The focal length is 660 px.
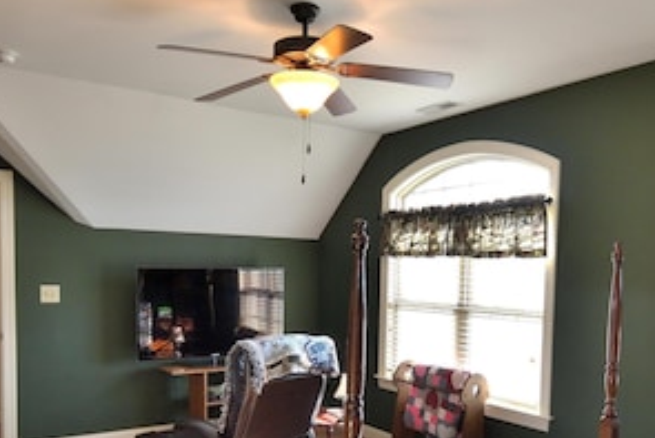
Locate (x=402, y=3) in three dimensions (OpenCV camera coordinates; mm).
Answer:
(329, -905, 3035)

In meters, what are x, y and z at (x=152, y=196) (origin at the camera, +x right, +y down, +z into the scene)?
(-1.39, -0.15, 5.40)

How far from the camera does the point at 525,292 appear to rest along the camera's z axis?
4.55 metres

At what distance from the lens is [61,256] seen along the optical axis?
5277mm

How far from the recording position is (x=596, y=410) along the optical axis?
385cm

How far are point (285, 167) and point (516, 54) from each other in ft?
8.02

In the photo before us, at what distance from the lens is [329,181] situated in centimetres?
600

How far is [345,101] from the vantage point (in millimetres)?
3529

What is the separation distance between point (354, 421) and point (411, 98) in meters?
2.72

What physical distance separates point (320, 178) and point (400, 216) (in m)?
0.90

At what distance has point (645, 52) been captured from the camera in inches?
143

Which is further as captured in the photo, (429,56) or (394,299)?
(394,299)

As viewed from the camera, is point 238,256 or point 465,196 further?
point 238,256

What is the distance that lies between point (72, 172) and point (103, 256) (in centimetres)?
83

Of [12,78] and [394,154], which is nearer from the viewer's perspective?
[12,78]

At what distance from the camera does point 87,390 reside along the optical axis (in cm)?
528

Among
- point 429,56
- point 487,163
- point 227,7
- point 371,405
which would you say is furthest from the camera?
point 371,405

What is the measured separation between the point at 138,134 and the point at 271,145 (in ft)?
3.45

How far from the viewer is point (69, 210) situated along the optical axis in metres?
5.24

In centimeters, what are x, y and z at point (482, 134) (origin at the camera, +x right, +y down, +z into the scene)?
(110, -57, 482)

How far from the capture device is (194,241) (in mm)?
5866

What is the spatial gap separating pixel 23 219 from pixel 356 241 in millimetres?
3634

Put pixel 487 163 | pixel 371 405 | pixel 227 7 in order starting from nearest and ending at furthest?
pixel 227 7
pixel 487 163
pixel 371 405
